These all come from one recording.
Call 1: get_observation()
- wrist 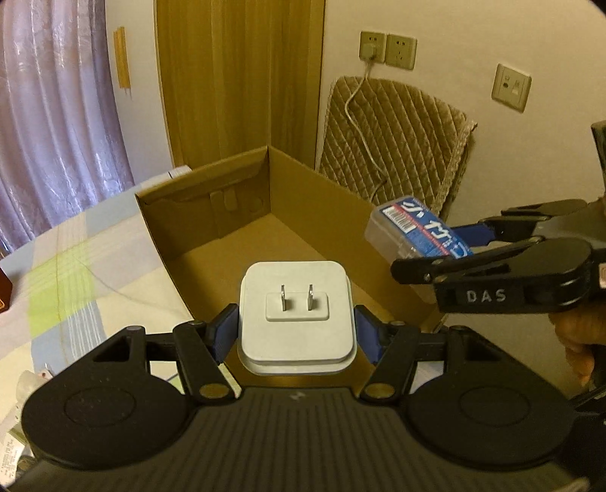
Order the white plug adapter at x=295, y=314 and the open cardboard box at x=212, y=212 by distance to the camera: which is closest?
The white plug adapter.
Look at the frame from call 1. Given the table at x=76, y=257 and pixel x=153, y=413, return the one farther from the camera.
The table at x=76, y=257.
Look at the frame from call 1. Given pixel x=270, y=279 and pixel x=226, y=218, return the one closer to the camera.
Pixel x=270, y=279.
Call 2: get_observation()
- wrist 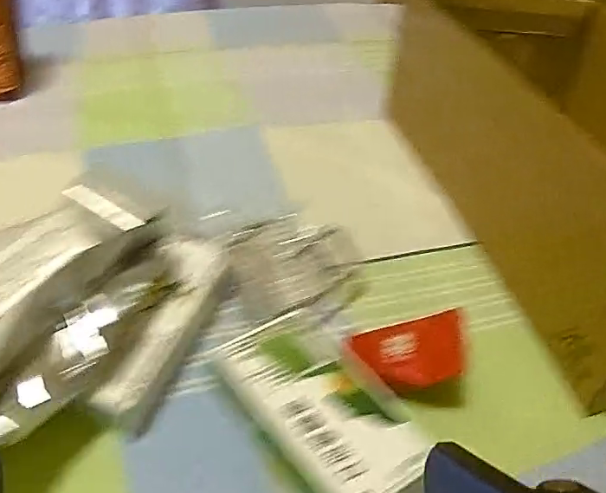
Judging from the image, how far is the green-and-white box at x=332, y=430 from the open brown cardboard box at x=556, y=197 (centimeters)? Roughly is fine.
18 centimetres.
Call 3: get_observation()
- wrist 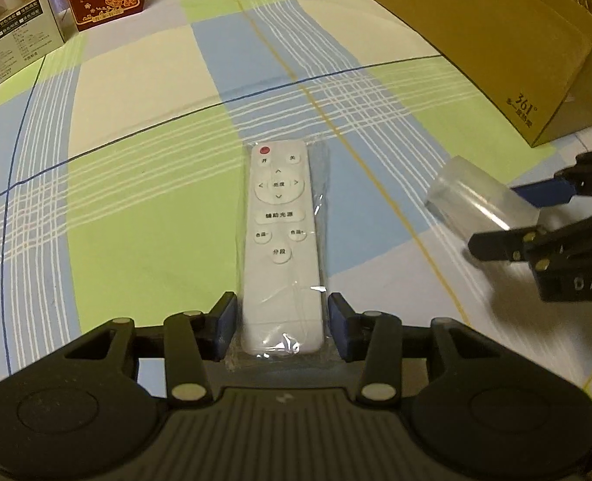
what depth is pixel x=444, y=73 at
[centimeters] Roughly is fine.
29 centimetres.
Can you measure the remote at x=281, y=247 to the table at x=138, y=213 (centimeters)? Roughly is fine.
11 centimetres.
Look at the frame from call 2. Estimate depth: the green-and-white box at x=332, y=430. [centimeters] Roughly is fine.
28 centimetres.
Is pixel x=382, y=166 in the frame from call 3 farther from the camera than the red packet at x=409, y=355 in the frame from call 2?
No.
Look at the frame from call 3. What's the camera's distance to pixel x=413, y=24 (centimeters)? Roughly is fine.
33 centimetres.
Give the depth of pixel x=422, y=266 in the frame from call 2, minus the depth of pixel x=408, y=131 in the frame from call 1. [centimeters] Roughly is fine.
-19 centimetres.
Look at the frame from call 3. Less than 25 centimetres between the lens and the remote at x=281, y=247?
Yes.
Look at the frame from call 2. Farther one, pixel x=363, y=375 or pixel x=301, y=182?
Pixel x=301, y=182.
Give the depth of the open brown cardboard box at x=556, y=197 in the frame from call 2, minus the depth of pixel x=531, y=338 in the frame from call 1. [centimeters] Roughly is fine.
-25 centimetres.
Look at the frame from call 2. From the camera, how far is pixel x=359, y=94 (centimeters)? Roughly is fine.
60 centimetres.
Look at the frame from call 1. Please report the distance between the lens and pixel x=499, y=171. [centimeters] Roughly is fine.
54 centimetres.
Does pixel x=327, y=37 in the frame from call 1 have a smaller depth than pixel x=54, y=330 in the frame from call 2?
No.
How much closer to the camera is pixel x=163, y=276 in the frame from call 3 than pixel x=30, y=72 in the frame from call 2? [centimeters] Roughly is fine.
40 centimetres.
